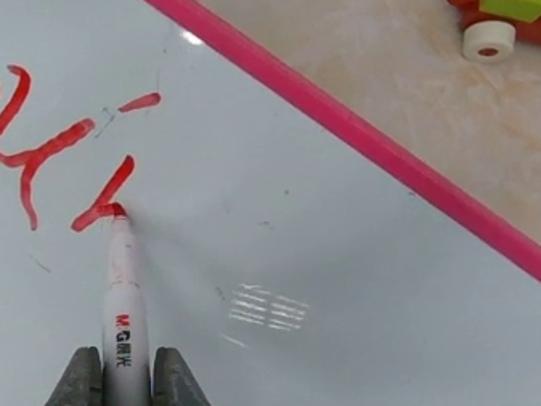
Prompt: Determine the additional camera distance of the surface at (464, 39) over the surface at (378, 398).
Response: It's 10.0 inches farther away.

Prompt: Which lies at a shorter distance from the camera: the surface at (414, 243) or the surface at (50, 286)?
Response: Looks like the surface at (414, 243).

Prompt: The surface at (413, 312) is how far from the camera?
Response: It's roughly 7.0 inches from the lens.

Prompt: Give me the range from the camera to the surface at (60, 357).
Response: Roughly 8.2 inches.

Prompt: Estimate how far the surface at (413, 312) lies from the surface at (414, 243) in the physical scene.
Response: Around 0.7 inches, point to point.

